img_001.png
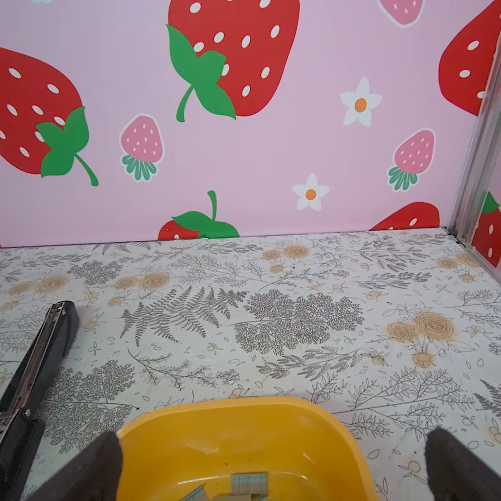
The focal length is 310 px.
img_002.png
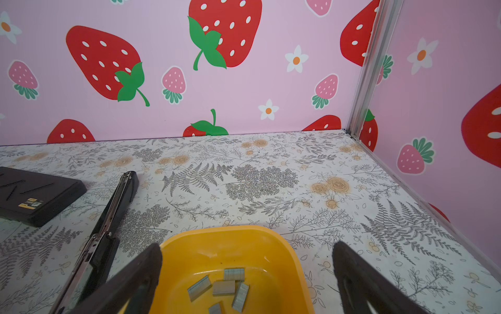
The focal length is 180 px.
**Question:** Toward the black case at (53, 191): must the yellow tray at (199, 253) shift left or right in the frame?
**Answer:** left

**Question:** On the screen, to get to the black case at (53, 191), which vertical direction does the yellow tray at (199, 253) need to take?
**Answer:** up

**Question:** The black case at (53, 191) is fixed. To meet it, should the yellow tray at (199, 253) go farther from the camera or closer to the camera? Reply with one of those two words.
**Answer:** farther

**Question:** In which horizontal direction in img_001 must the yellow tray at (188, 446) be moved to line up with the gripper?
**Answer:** right

